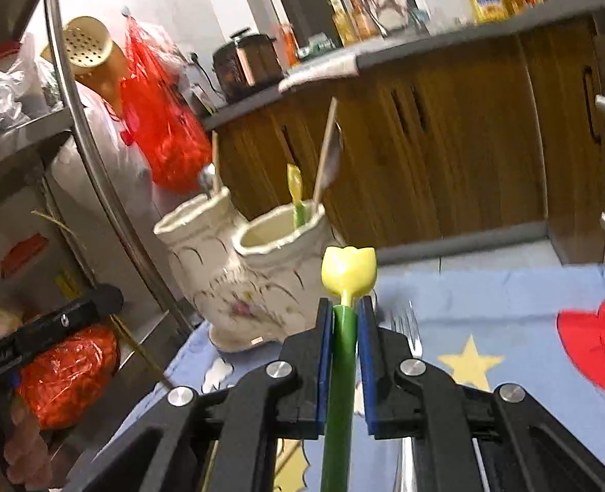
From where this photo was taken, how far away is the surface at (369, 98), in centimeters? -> approximately 91.6 centimeters
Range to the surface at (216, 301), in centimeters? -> approximately 27.4 centimeters
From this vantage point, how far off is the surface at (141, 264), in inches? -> approximately 21.7 inches
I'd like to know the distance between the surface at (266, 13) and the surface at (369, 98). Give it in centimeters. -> approximately 103.5 centimeters
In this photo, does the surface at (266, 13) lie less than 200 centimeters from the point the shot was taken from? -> yes
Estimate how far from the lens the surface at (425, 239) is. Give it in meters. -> approximately 1.122 meters
